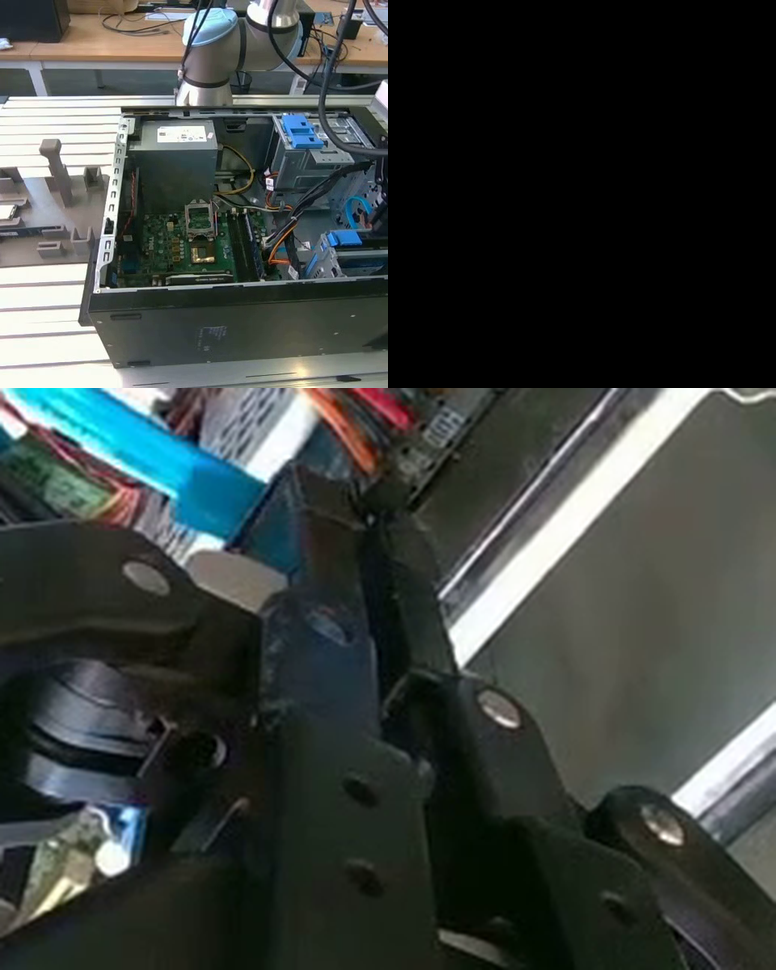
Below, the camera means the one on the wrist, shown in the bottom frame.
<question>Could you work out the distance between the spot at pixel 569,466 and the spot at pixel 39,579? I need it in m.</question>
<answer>Close to 0.086 meters.</answer>
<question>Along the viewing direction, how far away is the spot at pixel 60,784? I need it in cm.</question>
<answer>About 10.9 centimeters from the camera.</answer>
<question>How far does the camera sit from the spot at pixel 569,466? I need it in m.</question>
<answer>Its depth is about 0.165 meters.</answer>
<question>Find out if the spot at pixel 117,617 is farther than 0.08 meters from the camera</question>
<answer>Yep</answer>
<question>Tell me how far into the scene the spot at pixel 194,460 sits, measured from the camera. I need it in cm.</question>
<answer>The spot at pixel 194,460 sits about 15.3 centimeters away.</answer>
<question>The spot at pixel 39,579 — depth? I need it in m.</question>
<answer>About 0.104 meters from the camera.</answer>
